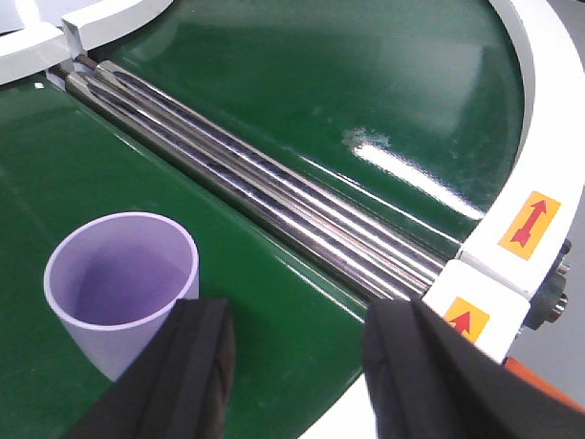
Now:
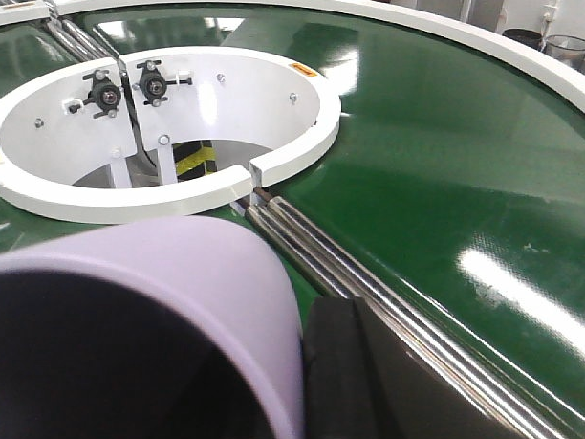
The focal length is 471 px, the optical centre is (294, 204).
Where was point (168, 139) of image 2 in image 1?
out of view
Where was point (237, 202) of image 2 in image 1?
[52, 72]
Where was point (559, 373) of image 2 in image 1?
[428, 200]
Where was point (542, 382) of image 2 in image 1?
[411, 211]
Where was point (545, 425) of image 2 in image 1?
[417, 251]
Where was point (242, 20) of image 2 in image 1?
out of view
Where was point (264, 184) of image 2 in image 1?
[85, 46]
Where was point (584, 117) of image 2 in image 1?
out of view
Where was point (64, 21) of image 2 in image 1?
out of view
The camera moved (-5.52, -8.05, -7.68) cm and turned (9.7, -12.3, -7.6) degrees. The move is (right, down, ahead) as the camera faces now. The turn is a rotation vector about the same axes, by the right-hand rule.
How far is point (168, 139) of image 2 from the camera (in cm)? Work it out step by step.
In image 1: out of view, so can't triangulate
Estimated depth ≈ 118.9 cm
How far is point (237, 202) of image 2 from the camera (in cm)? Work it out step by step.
In image 1: (52, 72)
Lens distortion: small
Without the rotation = (52, 72) rotated by (-9.7, 12.3, 7.6) degrees = (186, 141)
Shift in y = 141 − 202 = -61 px
Pixels from centre = 141 − 204 = -63 px
Depth = (focal length × move down − pixels from centre × move ahead) ÷ shift = (471 × (-8.05) − (-63) × (-7.68)) ÷ (-61) = (-3791.55 − 483.84) ÷ (-61) = -4275.39 ÷ (-61) = 70.1 cm
